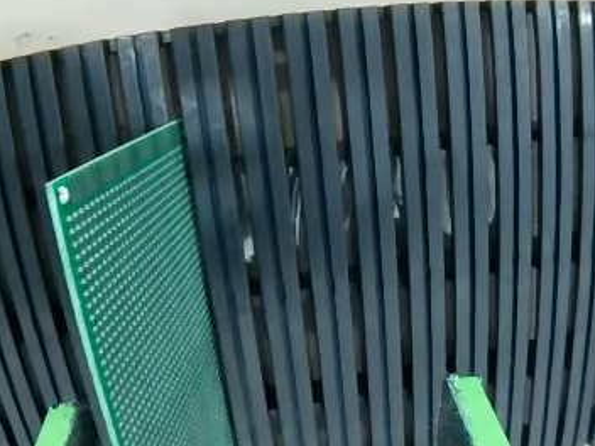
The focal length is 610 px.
how far between point <443, 345> and the thin green rectangular circuit board at pixel <139, 350>
I need it in centimeters.

10.9 cm

depth of the thin green rectangular circuit board at pixel <139, 350>
I need it in centimeters.

13.5 cm

i need the depth for point <176, 119>
I need it in centimeters.

17.6 cm

